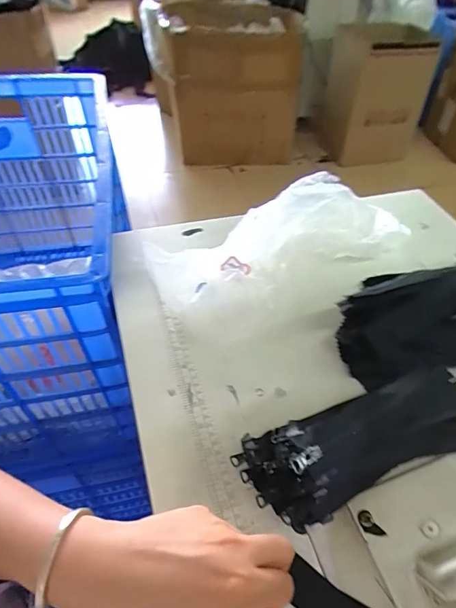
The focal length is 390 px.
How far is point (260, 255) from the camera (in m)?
0.501
